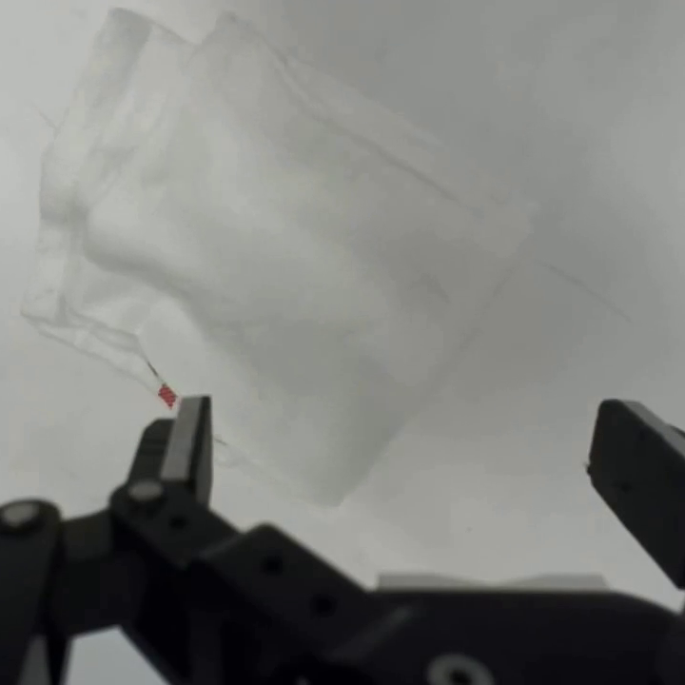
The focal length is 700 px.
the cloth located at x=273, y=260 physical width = 19.0 cm
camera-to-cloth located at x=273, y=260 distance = 29.8 cm
